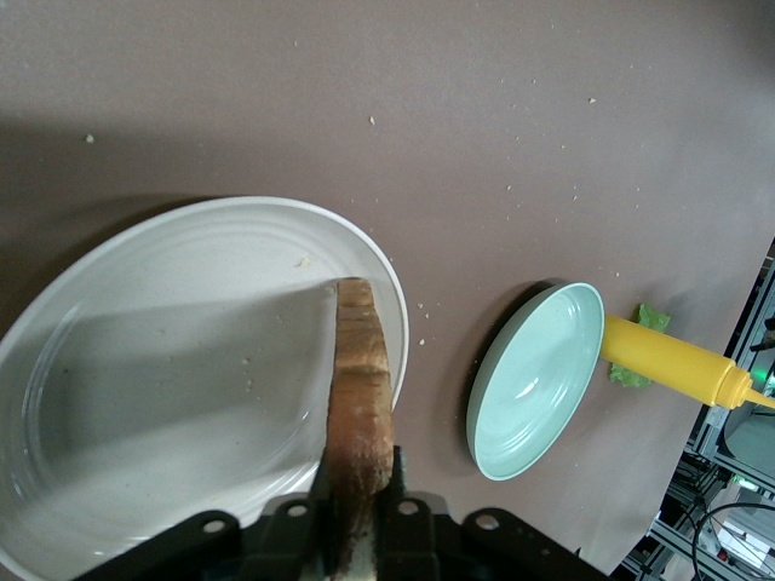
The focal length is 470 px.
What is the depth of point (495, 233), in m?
0.354
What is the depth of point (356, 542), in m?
0.124
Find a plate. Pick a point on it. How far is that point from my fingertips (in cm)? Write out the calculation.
Where the fingertips would meet: at (361, 472), depth ≈ 16.4 cm
Plate: at (539, 362), depth ≈ 46.3 cm
Forward = object depth - fingertip depth = 46.3 - 16.4 = 29.9 cm
Right of the fingertips ≈ 15.7 cm
Down from the fingertips ≈ 0.4 cm
Total distance = √(forward² + right² + down²) = √(29.9² + 15.7² + 0.4²) = 33.8 cm
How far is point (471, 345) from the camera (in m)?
0.383
